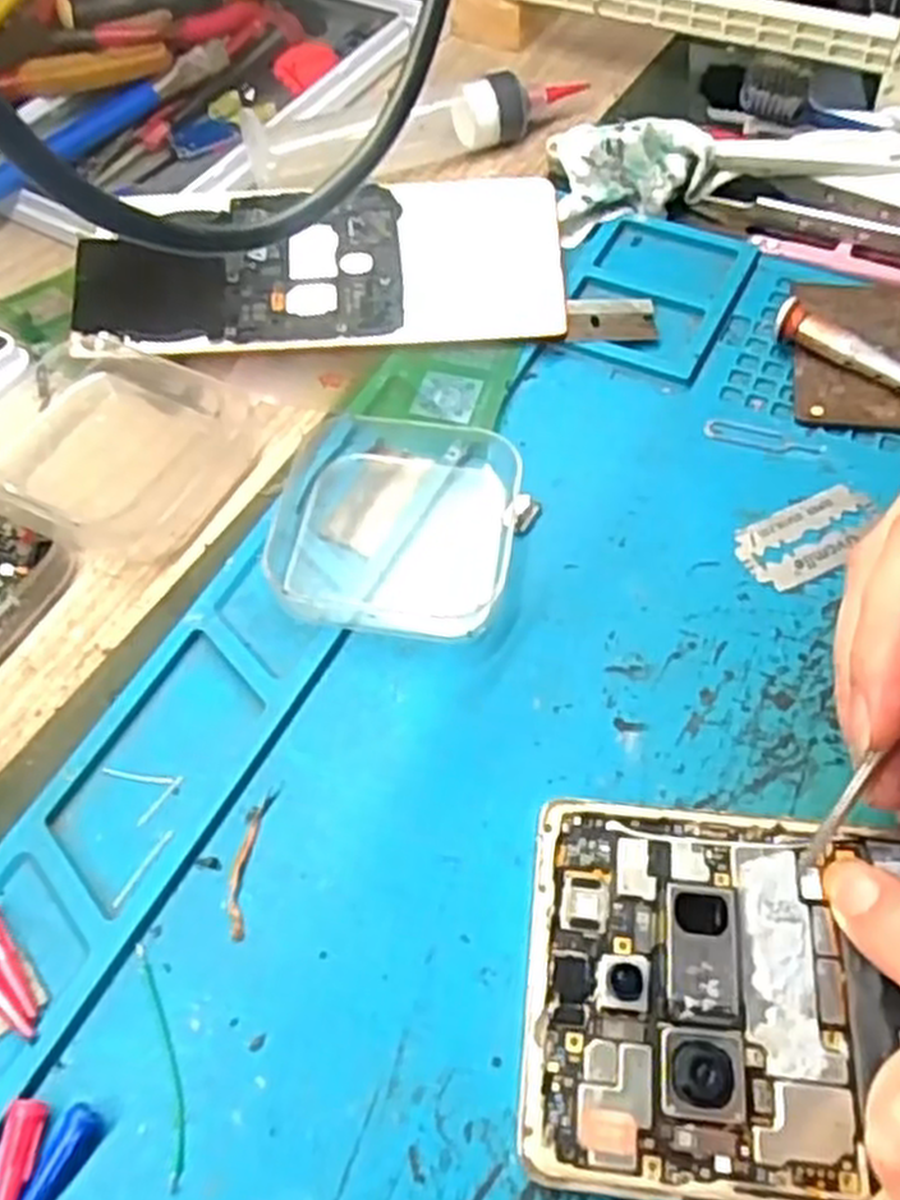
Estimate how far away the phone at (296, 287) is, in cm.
32.4
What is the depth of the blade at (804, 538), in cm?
26.2
